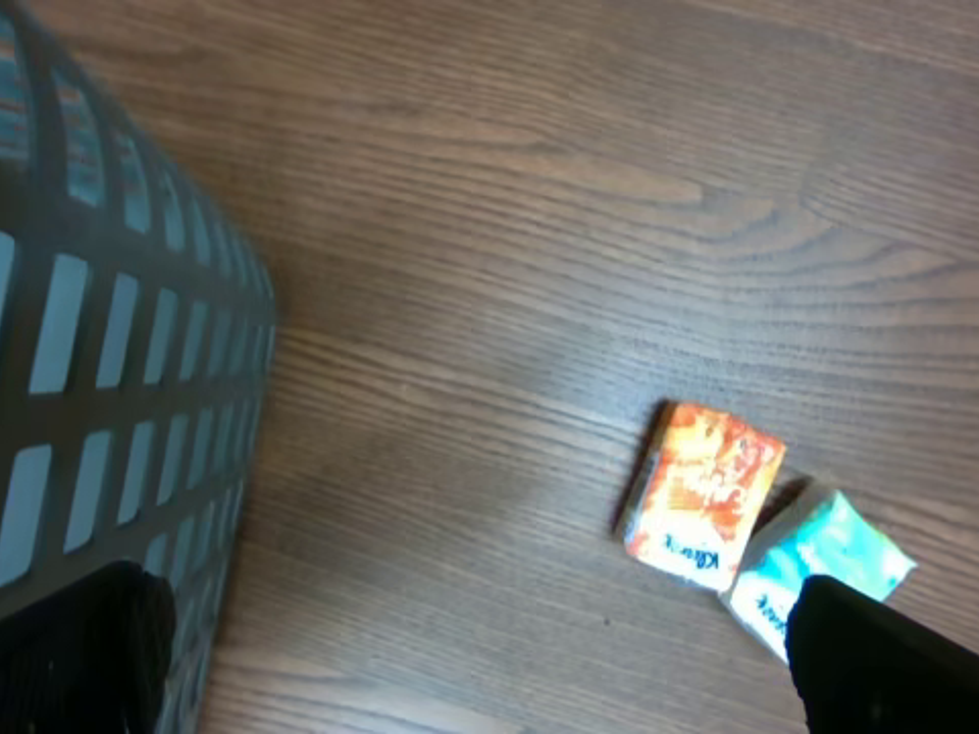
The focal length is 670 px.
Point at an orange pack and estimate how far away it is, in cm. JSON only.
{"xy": [704, 480], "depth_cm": 30.3}
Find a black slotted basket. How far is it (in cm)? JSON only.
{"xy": [47, 286], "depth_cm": 11.8}
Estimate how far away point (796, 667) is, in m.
0.09
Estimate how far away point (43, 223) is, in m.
0.11
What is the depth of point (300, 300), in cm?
33.6
